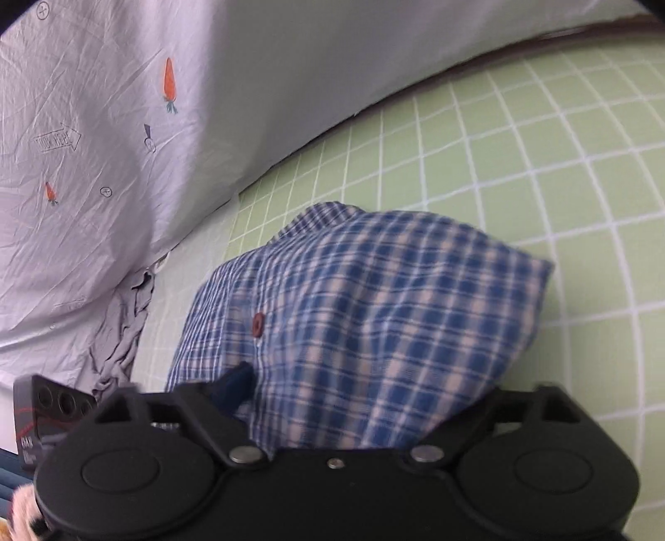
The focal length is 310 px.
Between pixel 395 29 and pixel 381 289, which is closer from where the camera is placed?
pixel 381 289

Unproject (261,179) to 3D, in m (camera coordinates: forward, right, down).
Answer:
(0.387, -0.104, -0.145)

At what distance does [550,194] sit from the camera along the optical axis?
0.460 ft

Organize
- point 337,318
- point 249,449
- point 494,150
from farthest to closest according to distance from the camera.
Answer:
point 494,150, point 337,318, point 249,449

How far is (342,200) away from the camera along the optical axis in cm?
25.6

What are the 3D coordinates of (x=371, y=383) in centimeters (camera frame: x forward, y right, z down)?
(8.7, 0.9, 2.8)

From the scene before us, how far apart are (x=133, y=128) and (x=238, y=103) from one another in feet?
0.672

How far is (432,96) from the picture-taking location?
9.14 inches

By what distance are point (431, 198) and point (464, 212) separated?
0.096 feet

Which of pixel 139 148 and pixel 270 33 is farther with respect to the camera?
pixel 139 148

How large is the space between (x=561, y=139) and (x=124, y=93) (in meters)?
0.454

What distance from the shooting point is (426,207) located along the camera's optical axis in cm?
19.5

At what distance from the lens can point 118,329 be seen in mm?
591

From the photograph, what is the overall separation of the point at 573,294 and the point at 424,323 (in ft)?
0.313

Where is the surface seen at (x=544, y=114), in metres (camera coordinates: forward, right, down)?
(0.154, 0.143, -0.121)

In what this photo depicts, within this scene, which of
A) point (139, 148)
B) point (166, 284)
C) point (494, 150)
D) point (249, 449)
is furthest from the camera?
point (166, 284)

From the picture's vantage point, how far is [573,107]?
0.455ft

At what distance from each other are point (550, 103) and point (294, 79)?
22.7cm

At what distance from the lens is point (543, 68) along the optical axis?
162mm

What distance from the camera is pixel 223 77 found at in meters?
0.212

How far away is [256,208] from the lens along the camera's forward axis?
0.360 meters

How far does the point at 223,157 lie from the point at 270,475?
1.172 feet

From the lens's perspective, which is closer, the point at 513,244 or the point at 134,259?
the point at 513,244
